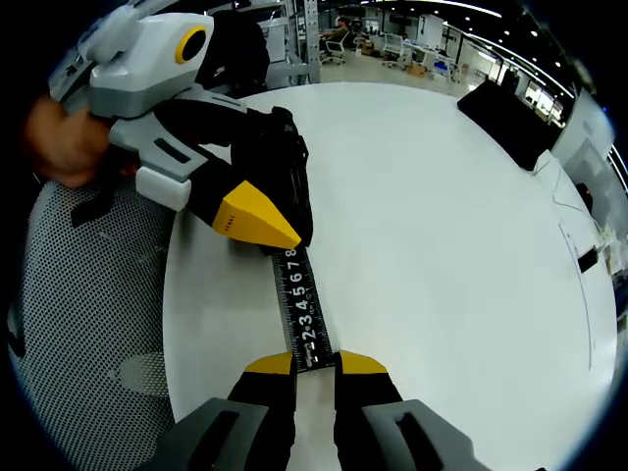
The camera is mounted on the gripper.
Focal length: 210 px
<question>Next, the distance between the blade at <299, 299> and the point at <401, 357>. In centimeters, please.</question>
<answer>8.4cm</answer>
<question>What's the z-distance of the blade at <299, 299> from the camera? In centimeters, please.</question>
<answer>12.1cm</answer>
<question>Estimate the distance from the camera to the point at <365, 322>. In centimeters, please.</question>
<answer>13.6cm</answer>
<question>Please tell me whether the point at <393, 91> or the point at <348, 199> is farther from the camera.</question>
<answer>the point at <393, 91></answer>
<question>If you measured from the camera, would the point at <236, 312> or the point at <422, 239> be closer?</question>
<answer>the point at <236, 312></answer>
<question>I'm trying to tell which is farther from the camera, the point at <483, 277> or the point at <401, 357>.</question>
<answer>the point at <483, 277></answer>
